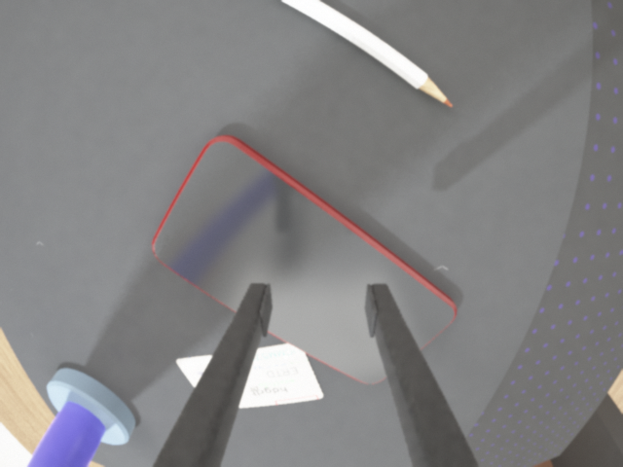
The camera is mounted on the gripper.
[request] How much more distant than the phone at (294, 252) is the card at (269, 377)? [meters]
[reply] 0.043 meters
[request] How much more distant than the pencil at (369, 45) is the surface at (199, 356)? [meters]
[reply] 0.074 meters
[request] How much more distant than the surface at (228, 57) is the surface at (422, 235)? [meters]
[reply] 0.030 meters
[request] how far the surface at (421, 108) from the pencil at (369, 45)
[meters]
[reply] 0.035 meters
